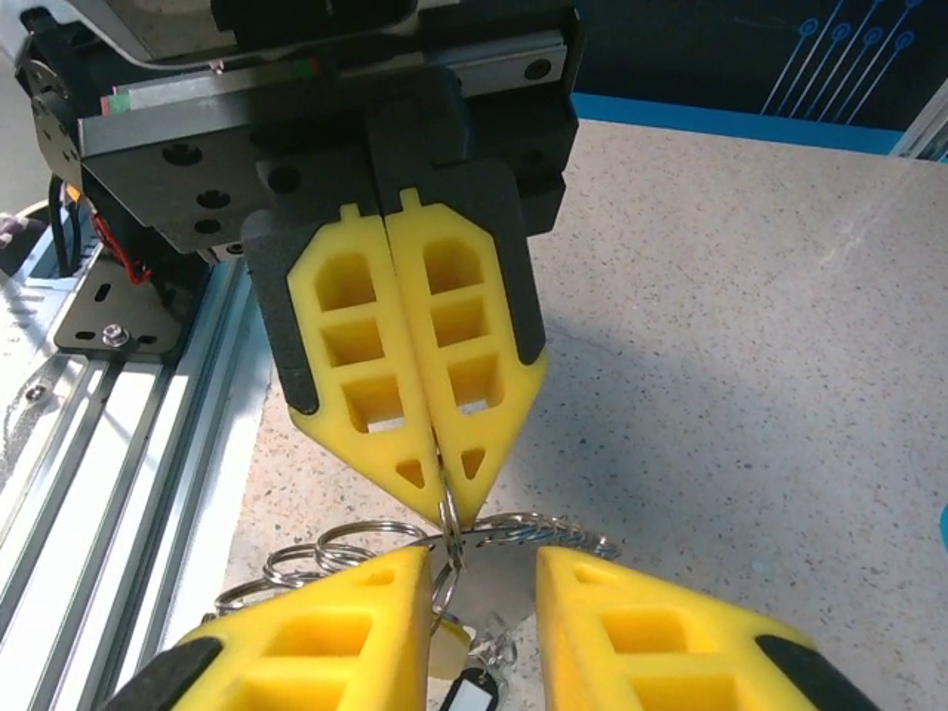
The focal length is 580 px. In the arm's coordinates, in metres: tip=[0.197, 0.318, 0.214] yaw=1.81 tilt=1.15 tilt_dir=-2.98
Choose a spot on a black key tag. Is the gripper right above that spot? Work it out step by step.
Black key tag: pixel (476, 689)
Spot straight below the gripper: (453, 642)
Error right in the image ≈ 0.027 m
Error up in the image ≈ 0.016 m (measured in the arm's xy plane; from this camera angle, the point appears below the landing spot)
Image right, in the arm's axes = (cos(yaw), sin(yaw)) = (cos(1.81), sin(1.81)) = (-0.237, 0.972)
Image up, in the arm's axes = (-sin(yaw), cos(yaw)) = (-0.972, -0.237)
Move = error right × image right + error up × image up = 0.027 × (-0.237, 0.972) + 0.016 × (-0.972, -0.237) = (-0.022, 0.022) m
Target = tip + move = (0.197, 0.318) + (-0.022, 0.022) = (0.175, 0.340) m
Length of the move = √((-0.022)² + 0.022²) = 0.031 m
Lined up (within 0.02 m)? 0.031 ≥ 0.02, so no
